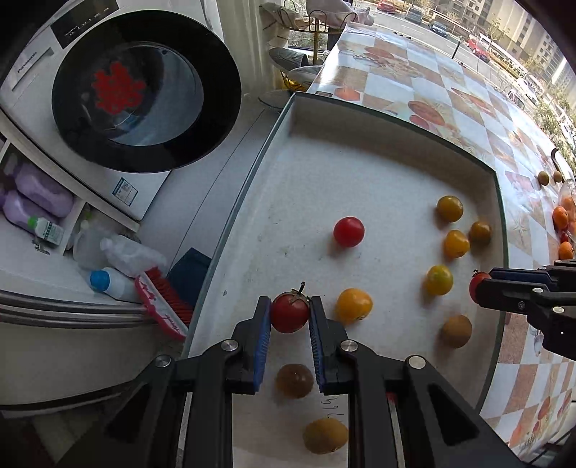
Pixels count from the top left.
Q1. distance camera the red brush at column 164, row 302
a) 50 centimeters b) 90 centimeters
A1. a) 50 centimeters

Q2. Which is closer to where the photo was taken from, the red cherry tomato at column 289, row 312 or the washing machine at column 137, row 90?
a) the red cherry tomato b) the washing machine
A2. a) the red cherry tomato

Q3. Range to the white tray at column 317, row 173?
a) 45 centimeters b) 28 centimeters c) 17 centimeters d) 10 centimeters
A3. c) 17 centimeters

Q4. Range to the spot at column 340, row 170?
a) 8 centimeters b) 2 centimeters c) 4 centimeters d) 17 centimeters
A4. d) 17 centimeters

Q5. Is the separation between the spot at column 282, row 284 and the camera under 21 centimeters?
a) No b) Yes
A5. b) Yes

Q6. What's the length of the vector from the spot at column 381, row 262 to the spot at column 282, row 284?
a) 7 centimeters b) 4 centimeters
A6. a) 7 centimeters

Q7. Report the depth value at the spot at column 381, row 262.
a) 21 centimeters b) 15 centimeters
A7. b) 15 centimeters

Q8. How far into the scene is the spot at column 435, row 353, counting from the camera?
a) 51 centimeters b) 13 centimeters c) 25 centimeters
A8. b) 13 centimeters

